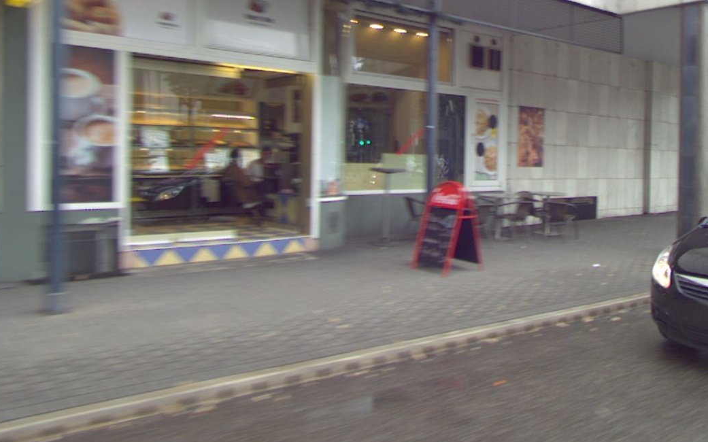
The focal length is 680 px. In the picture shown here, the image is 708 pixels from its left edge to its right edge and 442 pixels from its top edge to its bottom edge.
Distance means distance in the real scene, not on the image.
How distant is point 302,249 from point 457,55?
16.1 ft

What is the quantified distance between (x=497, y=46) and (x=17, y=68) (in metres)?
8.43

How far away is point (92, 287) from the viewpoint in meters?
7.08

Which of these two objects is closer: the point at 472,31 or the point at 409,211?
the point at 409,211

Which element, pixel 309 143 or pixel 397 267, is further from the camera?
pixel 309 143

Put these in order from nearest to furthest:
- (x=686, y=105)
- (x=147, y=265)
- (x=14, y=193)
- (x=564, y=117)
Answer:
(x=14, y=193), (x=147, y=265), (x=686, y=105), (x=564, y=117)

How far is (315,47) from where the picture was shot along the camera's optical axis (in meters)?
9.27

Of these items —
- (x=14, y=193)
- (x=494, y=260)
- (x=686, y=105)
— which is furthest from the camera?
(x=686, y=105)

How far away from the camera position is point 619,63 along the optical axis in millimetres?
15182

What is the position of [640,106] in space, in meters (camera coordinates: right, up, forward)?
(7.02, 2.69, 15.83)

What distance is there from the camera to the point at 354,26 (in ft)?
34.9

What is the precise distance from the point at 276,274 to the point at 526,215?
5019mm

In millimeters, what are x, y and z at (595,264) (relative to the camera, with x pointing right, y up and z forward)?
(3336, -577, 9094)

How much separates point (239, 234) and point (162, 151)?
4028 mm

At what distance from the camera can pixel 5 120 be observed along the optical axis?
23.5ft

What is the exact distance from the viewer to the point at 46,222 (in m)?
7.52

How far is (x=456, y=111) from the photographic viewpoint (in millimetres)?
12076

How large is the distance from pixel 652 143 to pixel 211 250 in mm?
12001

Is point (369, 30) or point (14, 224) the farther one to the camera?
point (369, 30)

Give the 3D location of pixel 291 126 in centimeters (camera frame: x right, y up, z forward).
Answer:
(-99, 147, 1095)

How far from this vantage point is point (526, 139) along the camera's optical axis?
43.8ft

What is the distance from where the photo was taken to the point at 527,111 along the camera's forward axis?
13.3m

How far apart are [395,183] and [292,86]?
7.75ft
